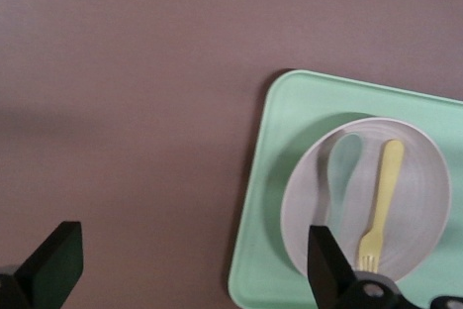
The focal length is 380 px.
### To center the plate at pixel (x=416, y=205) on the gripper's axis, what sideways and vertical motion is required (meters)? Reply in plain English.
The in-plane displacement from the gripper axis to the plate at pixel (x=416, y=205) amounts to 0.233 meters right and 0.080 meters down.

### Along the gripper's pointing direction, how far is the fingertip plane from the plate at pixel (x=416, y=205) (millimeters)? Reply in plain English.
The fingertips would draw level with the plate at pixel (x=416, y=205) after a forward move of 264 millimeters.

